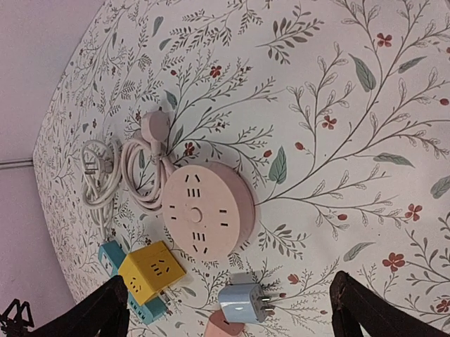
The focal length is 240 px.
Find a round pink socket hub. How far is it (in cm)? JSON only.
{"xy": [204, 217], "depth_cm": 22.7}
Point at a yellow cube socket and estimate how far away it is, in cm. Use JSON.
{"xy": [151, 270], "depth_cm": 26.5}
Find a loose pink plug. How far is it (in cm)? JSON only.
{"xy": [151, 126], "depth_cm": 25.3}
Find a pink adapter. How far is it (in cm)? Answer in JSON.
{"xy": [225, 326], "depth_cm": 24.1}
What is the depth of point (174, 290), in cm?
31.4
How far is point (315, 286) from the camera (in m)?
0.200
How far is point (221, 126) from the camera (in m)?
0.242
